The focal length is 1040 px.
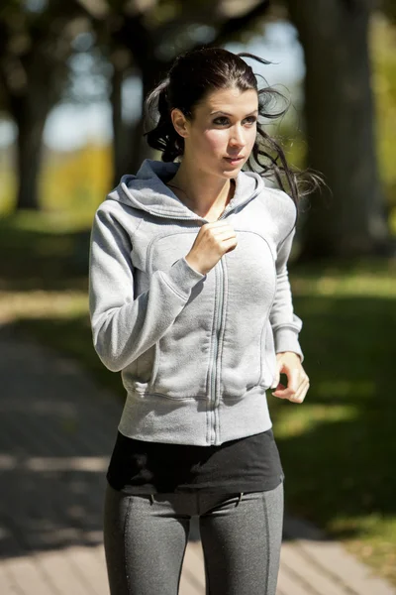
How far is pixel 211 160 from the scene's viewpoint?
8.46ft

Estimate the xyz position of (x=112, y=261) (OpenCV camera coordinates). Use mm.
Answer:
(-209, -88, 2543)

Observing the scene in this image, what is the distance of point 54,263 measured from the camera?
1786cm

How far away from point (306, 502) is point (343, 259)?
922cm

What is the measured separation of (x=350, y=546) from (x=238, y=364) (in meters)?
2.58

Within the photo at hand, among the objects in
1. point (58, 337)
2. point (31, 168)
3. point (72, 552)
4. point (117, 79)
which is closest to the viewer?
point (72, 552)

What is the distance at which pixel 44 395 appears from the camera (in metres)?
8.45

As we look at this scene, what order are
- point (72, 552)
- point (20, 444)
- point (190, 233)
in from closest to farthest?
point (190, 233) → point (72, 552) → point (20, 444)

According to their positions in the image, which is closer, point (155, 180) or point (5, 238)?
point (155, 180)

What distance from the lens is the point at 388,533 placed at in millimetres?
5023

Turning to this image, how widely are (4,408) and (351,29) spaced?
890 cm

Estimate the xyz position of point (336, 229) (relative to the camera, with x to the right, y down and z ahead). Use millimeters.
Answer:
(1945, -955, 14695)

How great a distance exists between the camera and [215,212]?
8.87ft

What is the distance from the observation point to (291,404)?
297 inches

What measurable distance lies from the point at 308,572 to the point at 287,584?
0.17 m

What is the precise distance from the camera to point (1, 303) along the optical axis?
43.9 feet

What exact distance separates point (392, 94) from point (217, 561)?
35.0 metres

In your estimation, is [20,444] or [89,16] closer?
[20,444]

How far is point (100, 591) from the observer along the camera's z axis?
4441 mm

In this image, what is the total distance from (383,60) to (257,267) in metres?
35.1

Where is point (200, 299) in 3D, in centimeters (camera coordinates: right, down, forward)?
(1, 1, 255)

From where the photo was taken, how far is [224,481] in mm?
2633

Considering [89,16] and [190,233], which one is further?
[89,16]
